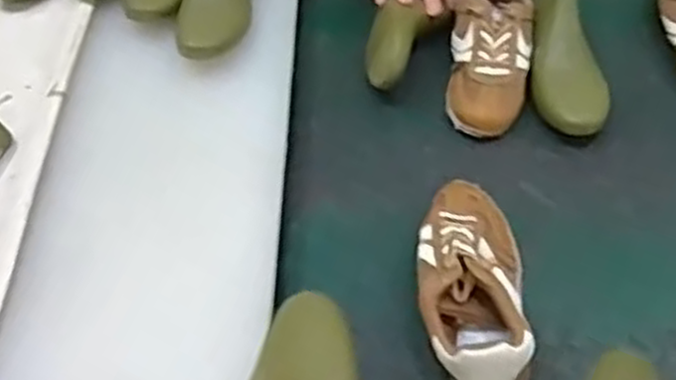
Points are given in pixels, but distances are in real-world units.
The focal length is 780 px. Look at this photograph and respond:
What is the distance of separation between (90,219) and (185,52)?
23.3cm

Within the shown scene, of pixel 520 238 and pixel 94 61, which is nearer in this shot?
pixel 520 238

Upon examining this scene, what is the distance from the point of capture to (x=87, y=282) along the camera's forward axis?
0.67 metres

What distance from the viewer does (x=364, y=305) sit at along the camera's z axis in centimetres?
69.9

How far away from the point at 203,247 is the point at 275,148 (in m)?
0.14

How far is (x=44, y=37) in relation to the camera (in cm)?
91.0

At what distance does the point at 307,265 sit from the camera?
0.73 meters

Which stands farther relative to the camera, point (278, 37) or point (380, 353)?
point (278, 37)

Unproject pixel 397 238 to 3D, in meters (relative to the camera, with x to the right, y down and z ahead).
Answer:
(0.055, 0.046, 0.745)

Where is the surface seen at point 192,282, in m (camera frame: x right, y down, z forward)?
(-0.131, 0.082, 0.692)

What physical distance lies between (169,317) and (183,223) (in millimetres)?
103

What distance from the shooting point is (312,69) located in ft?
3.01

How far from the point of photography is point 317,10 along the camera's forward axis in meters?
1.00

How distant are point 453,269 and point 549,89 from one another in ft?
0.93

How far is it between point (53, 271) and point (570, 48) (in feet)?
1.91

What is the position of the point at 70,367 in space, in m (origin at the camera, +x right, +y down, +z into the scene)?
(-0.218, 0.144, 0.619)

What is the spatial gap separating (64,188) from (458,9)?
0.49 meters

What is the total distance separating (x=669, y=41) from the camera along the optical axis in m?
0.92

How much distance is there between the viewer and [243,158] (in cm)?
78.9

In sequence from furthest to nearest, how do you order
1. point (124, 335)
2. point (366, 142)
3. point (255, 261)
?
1. point (366, 142)
2. point (255, 261)
3. point (124, 335)

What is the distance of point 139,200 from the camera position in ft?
2.41

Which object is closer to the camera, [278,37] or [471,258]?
[471,258]

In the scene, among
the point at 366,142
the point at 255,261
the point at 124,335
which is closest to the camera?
the point at 124,335
